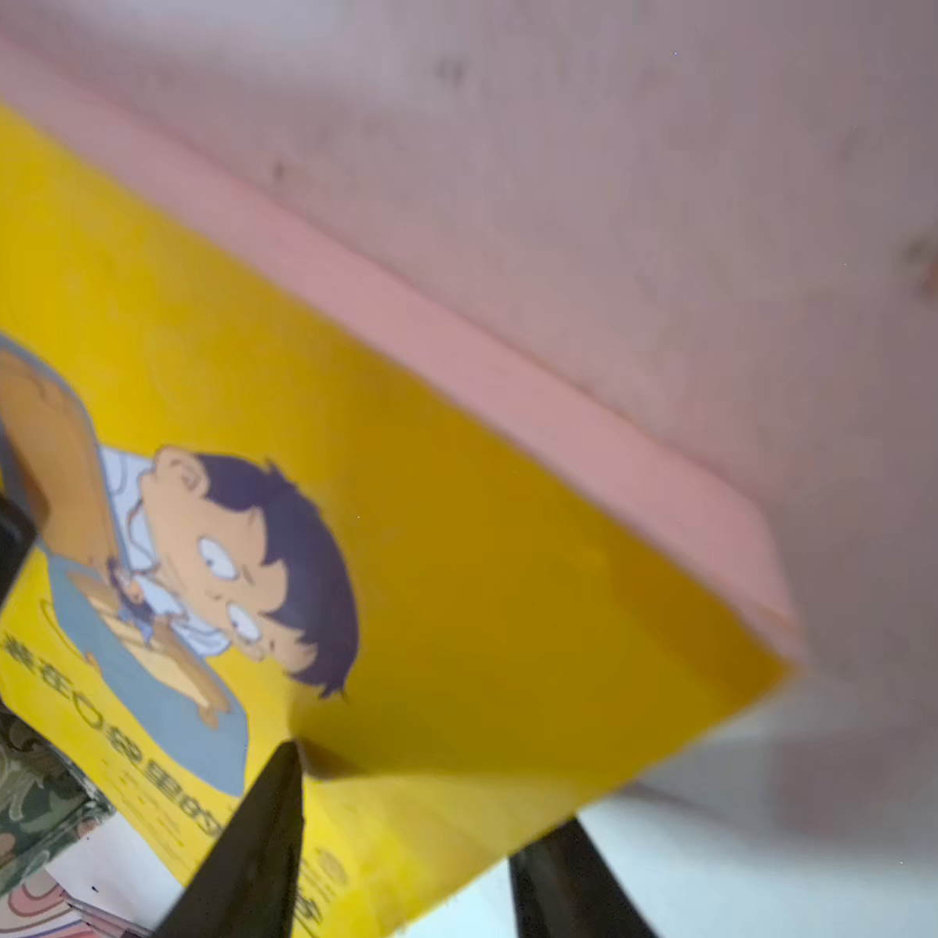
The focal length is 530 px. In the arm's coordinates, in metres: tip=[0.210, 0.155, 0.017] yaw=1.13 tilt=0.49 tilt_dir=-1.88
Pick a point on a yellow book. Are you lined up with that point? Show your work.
Yellow book: at (413, 570)
Going straight down, the gripper lands at: (413, 770)
Offset right in the image ~ 0.001 m
Offset up in the image ~ 0.046 m
Image right, in the arm's axes = (cos(yaw), sin(yaw)) = (cos(1.13), sin(1.13)) = (0.427, 0.904)
Image up, in the arm's axes = (-sin(yaw), cos(yaw)) = (-0.904, 0.427)
Move = offset right * image right + offset up * image up = 0.001 * (0.427, 0.904) + 0.046 * (-0.904, 0.427) = (-0.041, 0.021) m
New position = tip + move = (0.210, 0.155) + (-0.041, 0.021) = (0.169, 0.176) m
Distance to move = sqrt((-0.041)**2 + 0.021**2) = 0.046 m
Lined up (within 0.02 m)? 0.046 >= 0.02, so no
